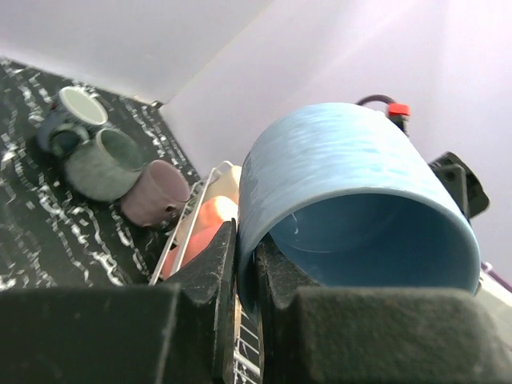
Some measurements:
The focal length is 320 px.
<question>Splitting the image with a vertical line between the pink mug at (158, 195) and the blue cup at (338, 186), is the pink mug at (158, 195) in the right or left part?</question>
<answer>Left</answer>
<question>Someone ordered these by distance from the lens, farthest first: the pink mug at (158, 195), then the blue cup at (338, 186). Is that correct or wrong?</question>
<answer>Correct</answer>
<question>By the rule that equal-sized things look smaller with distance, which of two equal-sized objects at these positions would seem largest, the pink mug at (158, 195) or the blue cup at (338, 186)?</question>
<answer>The blue cup</answer>
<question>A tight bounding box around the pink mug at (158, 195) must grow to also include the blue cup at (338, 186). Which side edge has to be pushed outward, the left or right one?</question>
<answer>Right</answer>
